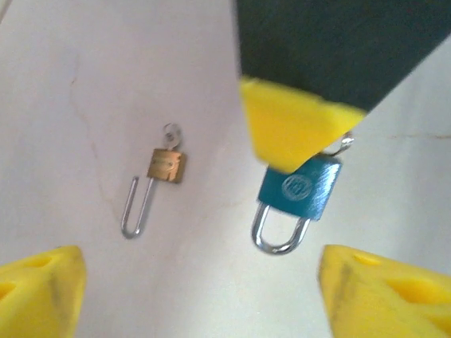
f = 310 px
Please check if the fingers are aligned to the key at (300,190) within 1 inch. no
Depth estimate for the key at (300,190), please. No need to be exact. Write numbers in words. five inches
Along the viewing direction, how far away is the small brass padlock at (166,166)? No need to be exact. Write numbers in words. ten inches
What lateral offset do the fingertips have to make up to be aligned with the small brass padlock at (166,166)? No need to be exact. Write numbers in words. one inch left
